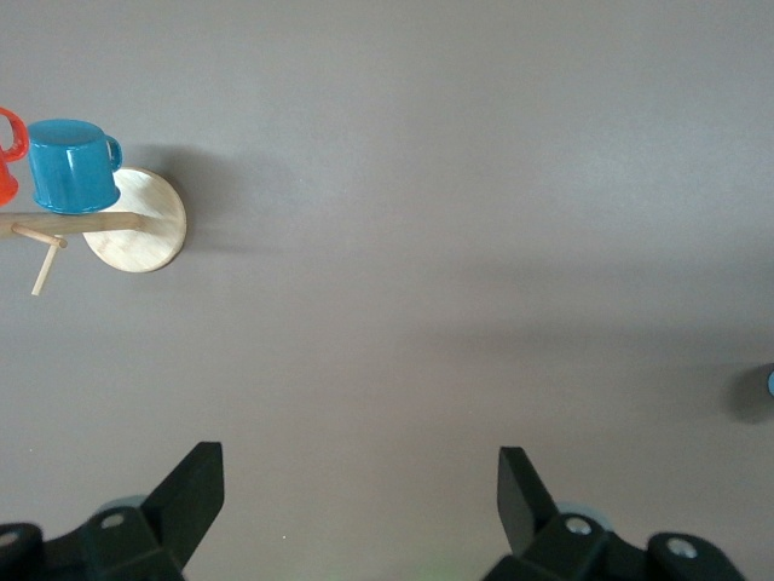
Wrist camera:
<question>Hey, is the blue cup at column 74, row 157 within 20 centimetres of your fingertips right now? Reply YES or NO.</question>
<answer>NO.</answer>
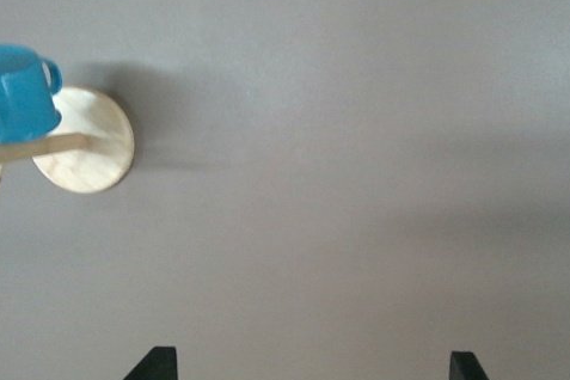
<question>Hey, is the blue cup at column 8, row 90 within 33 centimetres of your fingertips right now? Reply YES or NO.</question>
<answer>NO.</answer>
